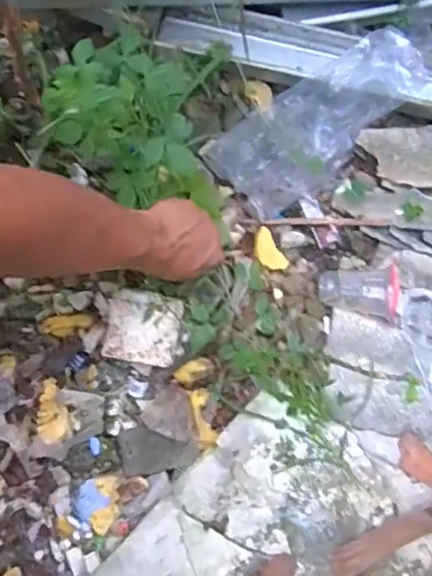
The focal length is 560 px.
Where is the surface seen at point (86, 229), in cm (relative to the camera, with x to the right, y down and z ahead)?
(-8.9, -4.1, 38.5)

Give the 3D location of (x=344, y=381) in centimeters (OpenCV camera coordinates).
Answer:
(14.3, 10.3, 63.9)

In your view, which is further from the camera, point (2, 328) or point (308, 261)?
point (308, 261)

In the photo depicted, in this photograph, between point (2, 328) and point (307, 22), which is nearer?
point (2, 328)

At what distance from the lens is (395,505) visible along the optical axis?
622 millimetres

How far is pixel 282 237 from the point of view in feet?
2.29

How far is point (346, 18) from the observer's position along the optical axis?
0.70 meters

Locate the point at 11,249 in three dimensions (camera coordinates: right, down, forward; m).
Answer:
(-0.120, -0.023, 0.330)

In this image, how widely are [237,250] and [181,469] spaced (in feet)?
0.82

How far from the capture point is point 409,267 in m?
0.67

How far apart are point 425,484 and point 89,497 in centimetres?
35.6

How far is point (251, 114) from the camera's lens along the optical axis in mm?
702

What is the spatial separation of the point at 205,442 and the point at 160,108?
359mm

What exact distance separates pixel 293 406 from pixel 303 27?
47.3cm

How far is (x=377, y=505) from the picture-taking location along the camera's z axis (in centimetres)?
62.6

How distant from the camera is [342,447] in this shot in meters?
0.64

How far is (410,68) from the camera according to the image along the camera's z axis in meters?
0.65

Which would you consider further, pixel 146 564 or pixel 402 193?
pixel 402 193

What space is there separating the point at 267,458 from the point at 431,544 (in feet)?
0.61

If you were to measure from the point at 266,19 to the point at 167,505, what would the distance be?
586mm

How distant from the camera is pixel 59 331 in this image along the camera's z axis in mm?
645
